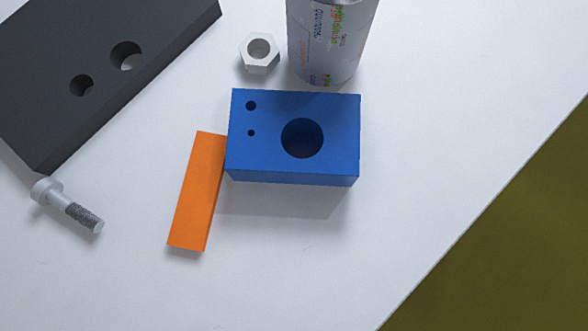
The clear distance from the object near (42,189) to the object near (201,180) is 54 millimetres.
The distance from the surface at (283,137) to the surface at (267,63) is 71 millimetres.
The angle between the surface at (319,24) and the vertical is 0°.
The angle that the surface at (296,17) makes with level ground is 90°.
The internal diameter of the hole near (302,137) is 32 millimetres.
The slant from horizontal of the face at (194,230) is 0°.
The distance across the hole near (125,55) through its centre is 28 millimetres.
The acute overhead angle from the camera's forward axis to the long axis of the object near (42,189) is 56°.
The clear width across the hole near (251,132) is 6 millimetres.
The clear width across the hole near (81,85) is 21 millimetres.
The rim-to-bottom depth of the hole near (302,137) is 39 millimetres.
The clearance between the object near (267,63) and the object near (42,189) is 174 millimetres.
